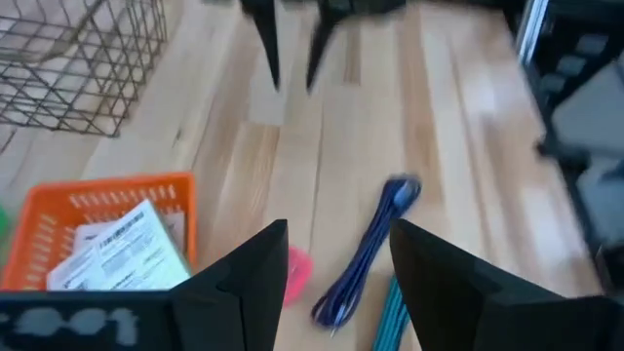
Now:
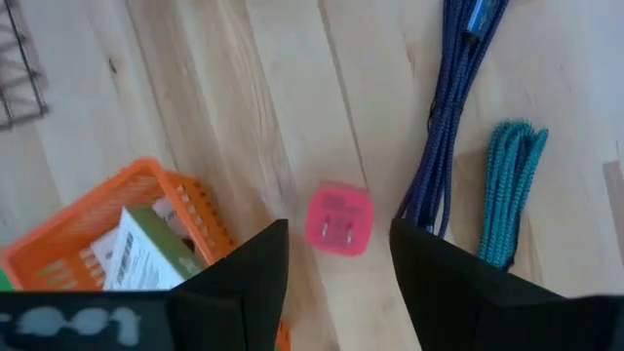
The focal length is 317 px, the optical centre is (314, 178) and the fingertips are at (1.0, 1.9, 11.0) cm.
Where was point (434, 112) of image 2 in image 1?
[364, 238]
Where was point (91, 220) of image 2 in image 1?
[103, 199]
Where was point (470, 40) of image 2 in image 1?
[393, 206]
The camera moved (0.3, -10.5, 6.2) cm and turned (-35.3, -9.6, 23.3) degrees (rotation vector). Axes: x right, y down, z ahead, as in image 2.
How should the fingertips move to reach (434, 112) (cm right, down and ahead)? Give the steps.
In image 1: (364, 238)
Lens distortion: small
With the camera's turn undone = (364, 238) rotated by (35.3, 9.6, -23.3) degrees = (408, -6)
Disparity in y = -6 − 112 = -118 px
Pixels from centre = -6 − 178 = -184 px
Depth = (focal length × move down − pixels from centre × move ahead) ÷ disparity = (317 × (-10.5) − (-184) × 6.2) ÷ (-118) = (-3328.5 − (-1140.8)) ÷ (-118) = -2187.7 ÷ (-118) = 18.5 cm
Right of the camera = (x − centre x) × depth ÷ focal length = (434 − 314) × 18.5 ÷ 317 = 7.0 cm
Down from the camera = (y − centre y) × depth ÷ focal length = (112 − 178) × 18.5 ÷ 317 = -3.9 cm
Offset = (right, down, depth) − fingertips = (7.0, -3.9, 18.5) − (1.0, 1.9, 11.0) = (6.0, -5.8, 7.5) cm
If I closed now, would that point be between the fingertips? no
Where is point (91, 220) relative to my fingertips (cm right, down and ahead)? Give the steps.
In image 1: (103, 199)
Lens distortion: small
With the camera's turn undone = (103, 199) rotated by (35.3, 9.6, -23.3) degrees = (145, 76)
Disparity in y = 76 − 220 = -144 px
Pixels from centre = 76 − 178 = -102 px
Depth = (focal length × move down − pixels from centre × move ahead) ÷ disparity = (317 × (-10.5) − (-102) × 6.2) ÷ (-144) = (-3328.5 − (-632.4)) ÷ (-144) = -2696.1 ÷ (-144) = 18.7 cm
Right of the camera ≈ -13.3 cm
Down from the camera ≈ 2.5 cm
Offset = (right, down, depth) − fingertips = (-13.3, 2.5, 18.7) − (1.0, 1.9, 11.0) = (-14.3, 0.6, 7.7) cm
If I closed now, would that point be between the fingertips? no
